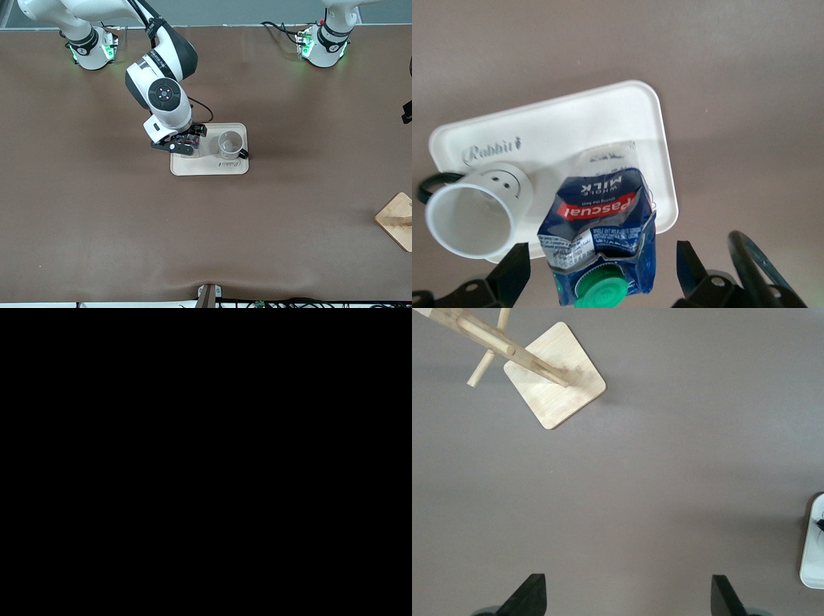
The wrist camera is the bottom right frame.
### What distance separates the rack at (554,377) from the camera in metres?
0.490 m

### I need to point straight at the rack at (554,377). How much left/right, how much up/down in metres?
0.151 m left, then 0.222 m up

